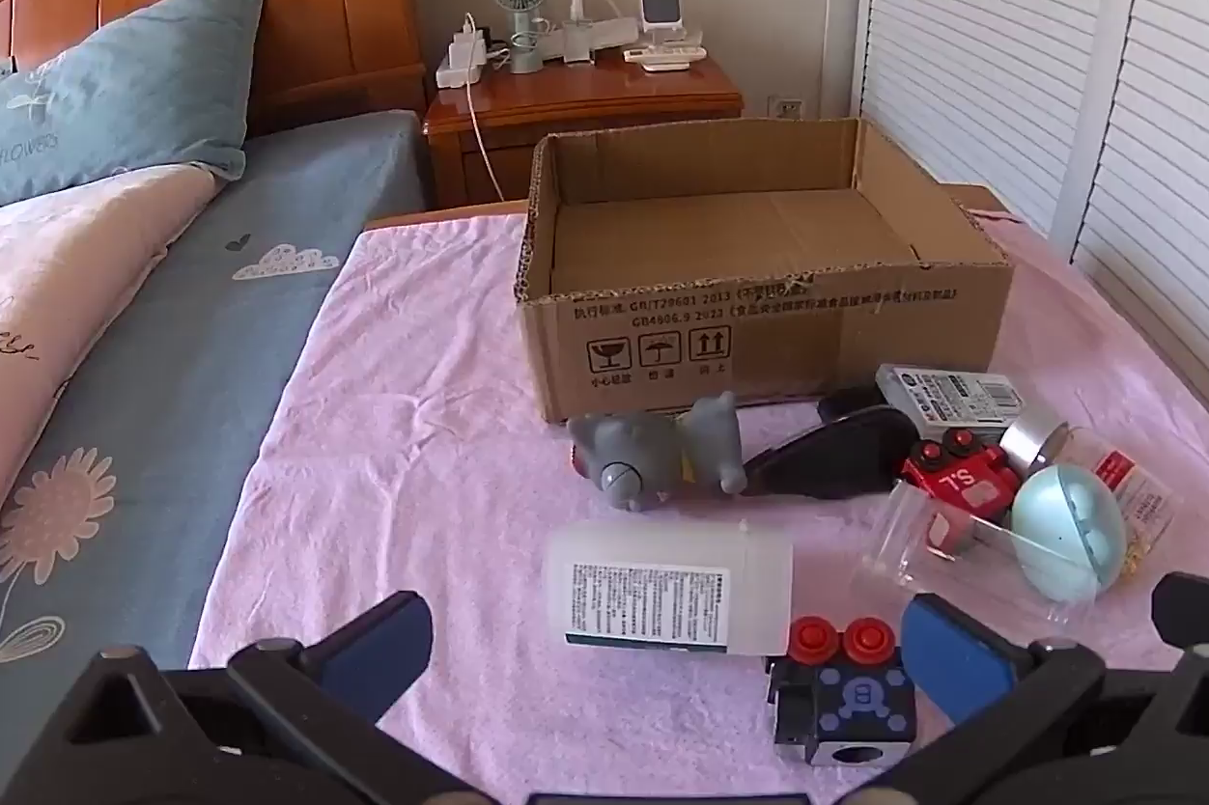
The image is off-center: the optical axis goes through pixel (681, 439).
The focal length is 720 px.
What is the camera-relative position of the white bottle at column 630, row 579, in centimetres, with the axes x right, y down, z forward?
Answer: [-1.1, 4.9, 22.8]
